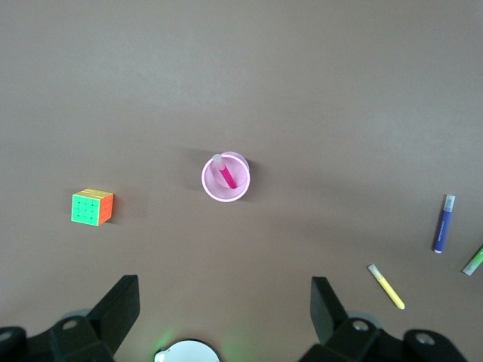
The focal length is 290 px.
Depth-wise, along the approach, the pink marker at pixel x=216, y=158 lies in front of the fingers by 0.375 metres.
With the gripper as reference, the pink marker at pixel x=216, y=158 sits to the left.
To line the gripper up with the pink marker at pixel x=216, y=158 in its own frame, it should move 0.038 metres to the left and 0.076 metres up.
